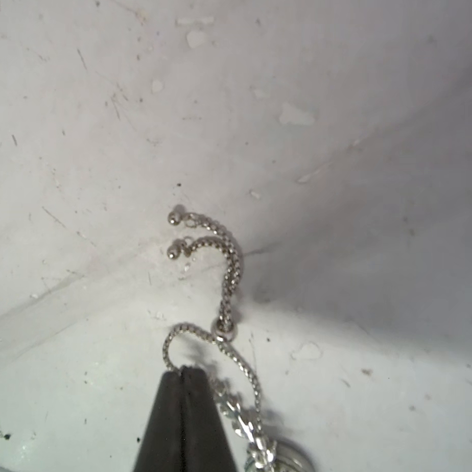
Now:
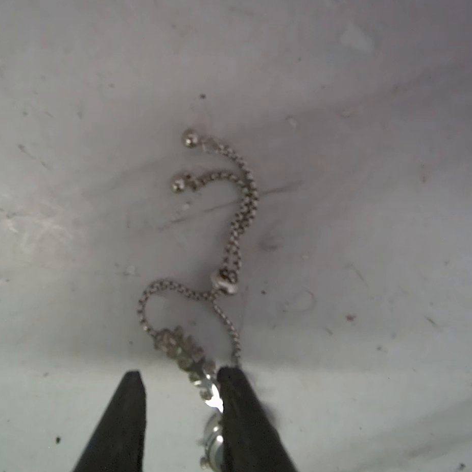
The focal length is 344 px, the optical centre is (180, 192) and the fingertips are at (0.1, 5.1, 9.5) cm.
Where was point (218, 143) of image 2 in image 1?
[197, 219]
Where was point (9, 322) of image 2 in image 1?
[94, 348]
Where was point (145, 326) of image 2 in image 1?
[166, 361]
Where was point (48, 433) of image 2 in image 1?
[131, 433]
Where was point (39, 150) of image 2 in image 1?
[87, 234]
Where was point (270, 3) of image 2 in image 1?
[212, 106]
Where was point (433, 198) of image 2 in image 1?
[428, 248]
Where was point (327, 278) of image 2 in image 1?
[328, 330]
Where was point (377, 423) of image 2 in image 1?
out of view
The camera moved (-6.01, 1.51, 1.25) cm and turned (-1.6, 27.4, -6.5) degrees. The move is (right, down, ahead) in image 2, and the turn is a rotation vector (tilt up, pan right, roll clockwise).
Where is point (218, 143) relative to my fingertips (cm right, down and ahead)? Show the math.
In image 1: (197, 219)
Lens distortion: small
Corrected for the turn = (197, 219) rotated by (1.6, -27.4, 6.5) degrees = (20, 203)
Shift in x = 20 − 218 = -198 px
Pixels from centre = 20 − 180 = -160 px
Depth = (focal length × move right − pixels from centre × move ahead) ÷ shift = (344 × (-6.01) − (-160) × 1.25) ÷ (-198) = (-2067.44 − (-200)) ÷ (-198) = -1867.44 ÷ (-198) = 9.4 cm
Right of the camera ≈ 1.0 cm
Down from the camera ≈ -1.2 cm
From the fingertips = (right, down, depth) − fingertips = (1.0, -1.2, 9.4) − (0.1, 5.1, 9.5) = (0.9, -6.3, -0.1) cm
Between the fingers? no
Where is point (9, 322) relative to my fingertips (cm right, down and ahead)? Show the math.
In image 1: (94, 348)
Lens distortion: small
Corrected for the turn = (94, 348) rotated by (1.6, -27.4, 6.5) degrees = (-145, 357)
Shift in x = -145 − 9 = -154 px
Pixels from centre = -145 − 180 = -325 px
Depth = (focal length × move right − pixels from centre × move ahead) ÷ shift = (344 × (-6.01) − (-325) × 1.25) ÷ (-154) = (-2067.44 − (-406.25)) ÷ (-154) = -1661.19 ÷ (-154) = 10.8 cm
Right of the camera ≈ -5.4 cm
Down from the camera ≈ 3.8 cm
From the fingertips = (right, down, depth) − fingertips = (-5.4, 3.8, 10.8) − (0.1, 5.1, 9.5) = (-5.5, -1.3, 1.3) cm
Between the fingers? no
